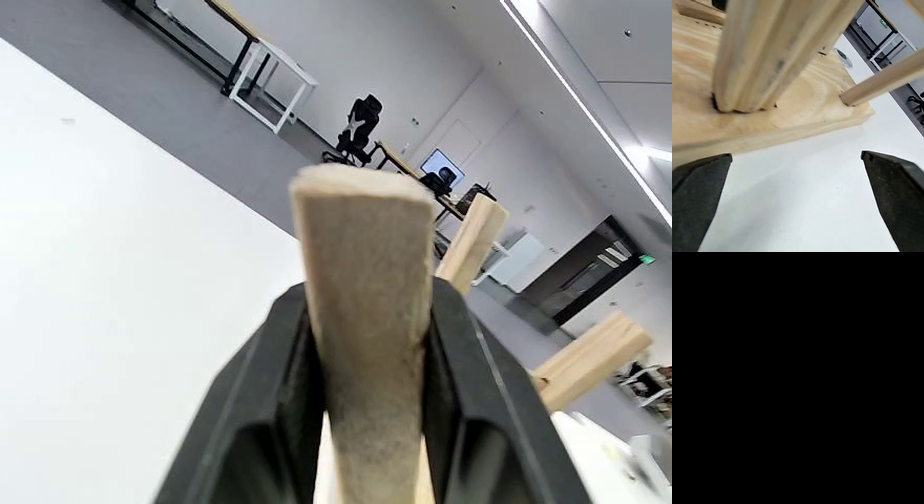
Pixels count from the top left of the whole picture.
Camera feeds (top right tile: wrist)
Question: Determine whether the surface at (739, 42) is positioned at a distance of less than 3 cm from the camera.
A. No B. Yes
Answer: A.

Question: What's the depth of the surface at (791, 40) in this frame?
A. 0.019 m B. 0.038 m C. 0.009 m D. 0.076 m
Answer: D.

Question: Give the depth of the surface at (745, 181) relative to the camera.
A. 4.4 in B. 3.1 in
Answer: A.

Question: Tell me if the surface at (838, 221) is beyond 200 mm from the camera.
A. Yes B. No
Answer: B.

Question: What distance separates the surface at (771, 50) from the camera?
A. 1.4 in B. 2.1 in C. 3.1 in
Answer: C.

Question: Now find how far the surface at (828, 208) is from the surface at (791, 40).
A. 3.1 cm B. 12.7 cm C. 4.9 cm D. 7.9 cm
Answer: B.

